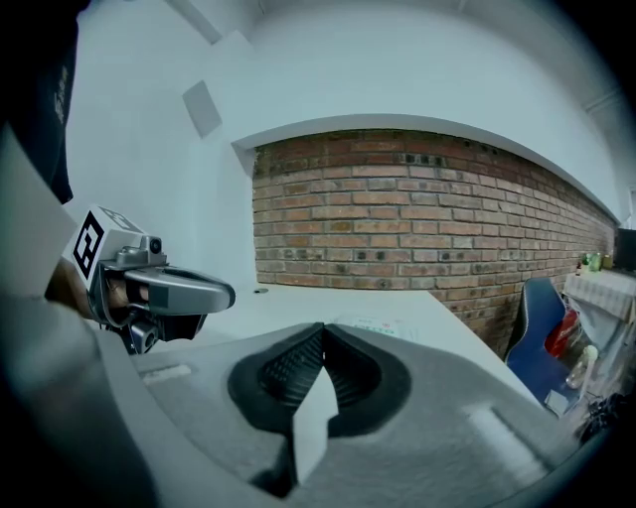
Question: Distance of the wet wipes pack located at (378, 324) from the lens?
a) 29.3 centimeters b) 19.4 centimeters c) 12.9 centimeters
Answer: a) 29.3 centimeters

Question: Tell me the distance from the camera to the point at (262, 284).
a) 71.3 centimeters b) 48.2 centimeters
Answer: a) 71.3 centimeters

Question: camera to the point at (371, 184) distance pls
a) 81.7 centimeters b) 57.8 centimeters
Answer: b) 57.8 centimeters

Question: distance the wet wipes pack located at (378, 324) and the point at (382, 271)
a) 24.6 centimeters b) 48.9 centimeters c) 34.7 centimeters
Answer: c) 34.7 centimeters

